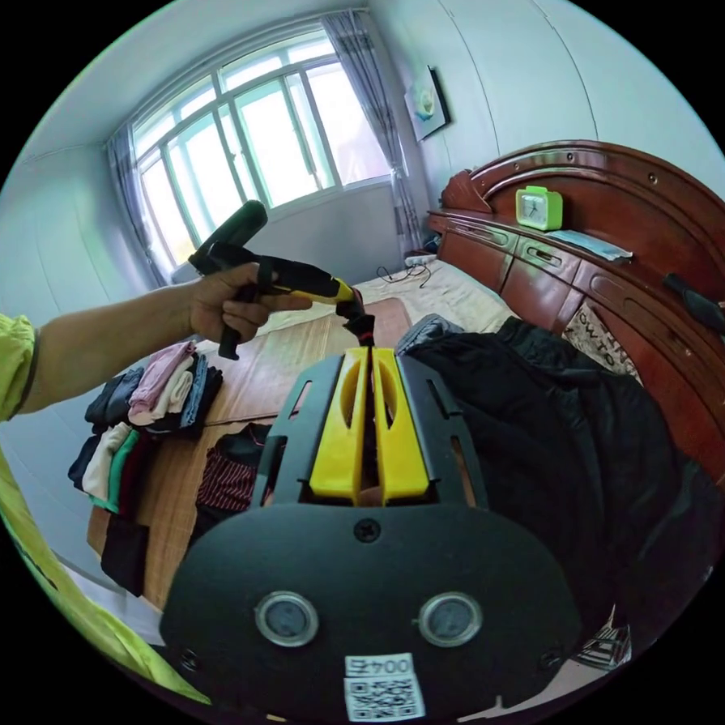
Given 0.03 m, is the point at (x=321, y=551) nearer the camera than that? No
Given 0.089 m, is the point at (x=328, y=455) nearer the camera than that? Yes
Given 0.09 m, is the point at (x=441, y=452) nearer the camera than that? Yes
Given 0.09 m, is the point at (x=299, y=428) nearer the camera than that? Yes
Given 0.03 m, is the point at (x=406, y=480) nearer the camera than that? No
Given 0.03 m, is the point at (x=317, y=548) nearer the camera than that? No
